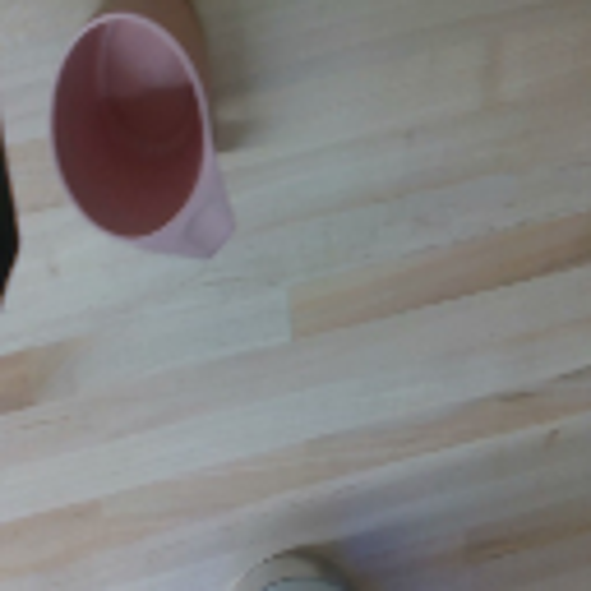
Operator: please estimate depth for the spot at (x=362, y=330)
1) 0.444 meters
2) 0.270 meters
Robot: 1) 0.444 meters
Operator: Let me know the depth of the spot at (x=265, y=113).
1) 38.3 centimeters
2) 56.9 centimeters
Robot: 1) 38.3 centimeters
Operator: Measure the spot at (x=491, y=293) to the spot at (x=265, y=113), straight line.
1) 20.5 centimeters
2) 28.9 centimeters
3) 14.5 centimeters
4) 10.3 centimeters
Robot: 1) 20.5 centimeters
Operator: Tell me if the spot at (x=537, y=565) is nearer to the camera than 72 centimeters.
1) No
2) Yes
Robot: 2) Yes
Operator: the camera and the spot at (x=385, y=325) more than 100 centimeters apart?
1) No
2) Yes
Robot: 1) No
